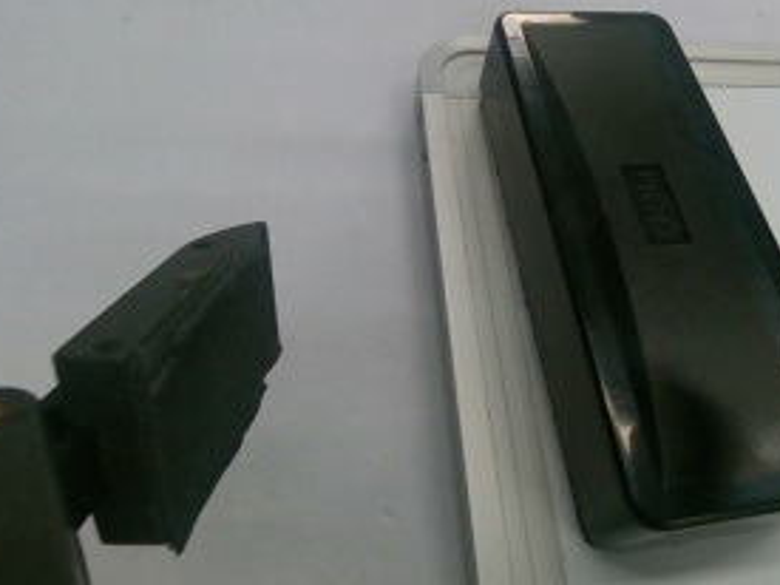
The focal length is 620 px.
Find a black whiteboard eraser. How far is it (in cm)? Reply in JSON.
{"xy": [707, 450], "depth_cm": 10.8}
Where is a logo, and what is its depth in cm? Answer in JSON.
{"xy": [650, 191], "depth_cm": 13.5}
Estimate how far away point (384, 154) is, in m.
0.178
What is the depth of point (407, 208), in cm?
17.0
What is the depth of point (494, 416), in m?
0.131
